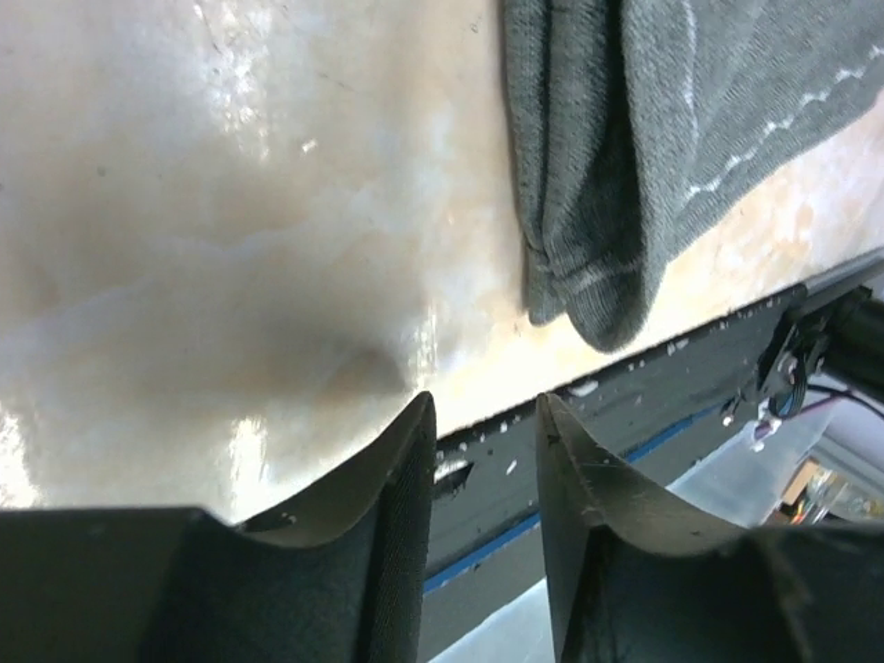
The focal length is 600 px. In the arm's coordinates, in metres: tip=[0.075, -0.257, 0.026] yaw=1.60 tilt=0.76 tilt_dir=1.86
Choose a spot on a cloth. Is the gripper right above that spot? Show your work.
Cloth: at (677, 93)
Going straight down, the gripper lands at: (444, 374)
Offset right in the picture ~ 0.041 m
Offset up in the picture ~ 0.072 m
Picture right, in the arm's axes = (cos(yaw), sin(yaw)) = (cos(1.60), sin(1.60)) = (-0.029, 1.000)
Picture up, in the arm's axes = (-sin(yaw), cos(yaw)) = (-1.000, -0.029)
Move = offset right * picture right + offset up * picture up = 0.041 * (-0.029, 1.000) + 0.072 * (-1.000, -0.029) = (-0.073, 0.039) m
Goal = tip + move = (0.075, -0.257) + (-0.073, 0.039) = (0.002, -0.218) m
Length of the move = sqrt((-0.073)**2 + 0.039**2) = 0.083 m
Lined up (within 0.02 m)? 0.083 >= 0.02, so no
